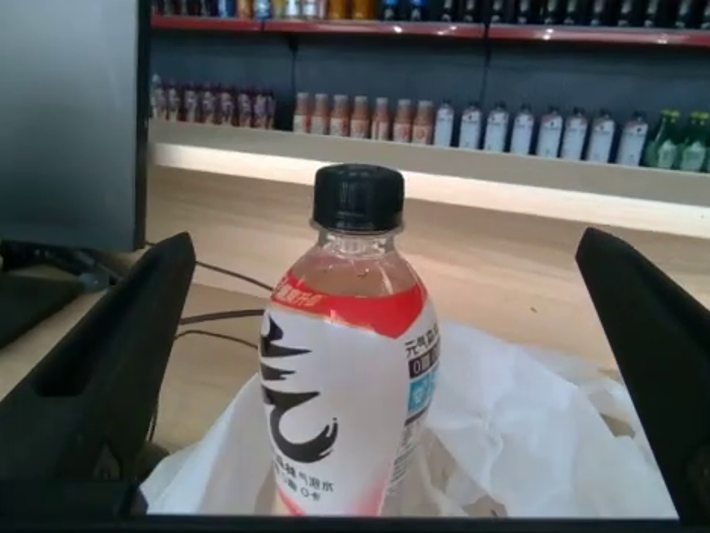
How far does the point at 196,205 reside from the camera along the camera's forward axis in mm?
537

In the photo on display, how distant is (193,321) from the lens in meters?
0.495

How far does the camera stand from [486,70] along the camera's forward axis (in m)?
1.767

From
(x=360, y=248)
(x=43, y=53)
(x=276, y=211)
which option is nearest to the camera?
(x=360, y=248)

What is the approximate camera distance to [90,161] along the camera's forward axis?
37.4 centimetres

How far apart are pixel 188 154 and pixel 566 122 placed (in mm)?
1676

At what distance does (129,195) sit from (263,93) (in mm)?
1607

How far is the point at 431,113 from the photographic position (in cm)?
172.1

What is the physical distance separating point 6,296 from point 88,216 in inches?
8.12

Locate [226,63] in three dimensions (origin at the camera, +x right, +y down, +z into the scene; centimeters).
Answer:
(-50.4, -80.1, 197.1)

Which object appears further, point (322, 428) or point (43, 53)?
point (43, 53)

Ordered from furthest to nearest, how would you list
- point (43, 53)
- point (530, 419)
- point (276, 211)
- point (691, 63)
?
point (691, 63)
point (276, 211)
point (43, 53)
point (530, 419)

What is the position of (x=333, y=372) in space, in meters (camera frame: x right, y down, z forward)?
(-0.007, 0.033, 0.155)

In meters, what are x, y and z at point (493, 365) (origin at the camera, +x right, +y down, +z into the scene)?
(0.085, 0.061, 0.308)

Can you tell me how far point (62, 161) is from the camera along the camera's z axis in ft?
1.237

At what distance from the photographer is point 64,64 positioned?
36.7 centimetres

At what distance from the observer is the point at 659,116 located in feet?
5.461

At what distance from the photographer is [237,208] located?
1.715ft

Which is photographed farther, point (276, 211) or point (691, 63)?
point (691, 63)

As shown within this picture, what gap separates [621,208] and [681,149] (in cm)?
153.0

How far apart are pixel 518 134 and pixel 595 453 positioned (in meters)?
1.568

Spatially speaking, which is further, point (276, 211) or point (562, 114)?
point (562, 114)

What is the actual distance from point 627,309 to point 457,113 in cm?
186.6
